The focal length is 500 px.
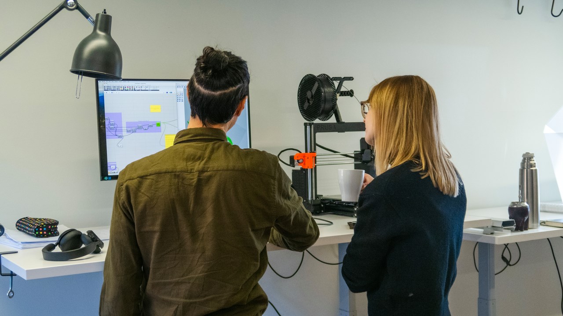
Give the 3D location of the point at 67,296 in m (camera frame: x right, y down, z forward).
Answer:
(-0.89, 0.57, 2.07)

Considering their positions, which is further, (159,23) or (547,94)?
(547,94)

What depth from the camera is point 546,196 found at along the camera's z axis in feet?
10.3

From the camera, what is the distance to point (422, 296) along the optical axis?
3.81ft

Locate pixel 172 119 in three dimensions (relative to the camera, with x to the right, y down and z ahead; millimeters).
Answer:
(-420, -150, 1933)

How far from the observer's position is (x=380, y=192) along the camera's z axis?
1159 millimetres

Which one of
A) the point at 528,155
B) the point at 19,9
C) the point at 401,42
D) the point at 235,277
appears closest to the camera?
the point at 235,277

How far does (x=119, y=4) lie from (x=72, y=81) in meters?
0.38

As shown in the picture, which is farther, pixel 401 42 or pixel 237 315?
pixel 401 42

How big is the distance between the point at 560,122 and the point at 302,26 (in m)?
1.41

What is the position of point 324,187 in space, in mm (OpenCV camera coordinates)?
(218, 149, 2545)

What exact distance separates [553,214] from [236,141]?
5.69ft

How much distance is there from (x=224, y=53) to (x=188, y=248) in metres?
0.46

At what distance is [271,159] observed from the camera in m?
1.18

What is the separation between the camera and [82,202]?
2049mm

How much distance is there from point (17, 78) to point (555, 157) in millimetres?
2533

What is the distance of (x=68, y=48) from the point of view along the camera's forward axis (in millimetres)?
2000

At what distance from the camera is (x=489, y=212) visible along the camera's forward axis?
265 centimetres

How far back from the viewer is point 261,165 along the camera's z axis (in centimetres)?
115

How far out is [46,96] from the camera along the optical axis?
1.96 metres

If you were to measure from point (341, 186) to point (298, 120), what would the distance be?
0.91 meters

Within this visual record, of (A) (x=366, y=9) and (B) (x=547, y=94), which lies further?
(B) (x=547, y=94)

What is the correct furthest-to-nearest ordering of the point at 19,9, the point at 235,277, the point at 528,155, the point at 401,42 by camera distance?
the point at 401,42, the point at 528,155, the point at 19,9, the point at 235,277
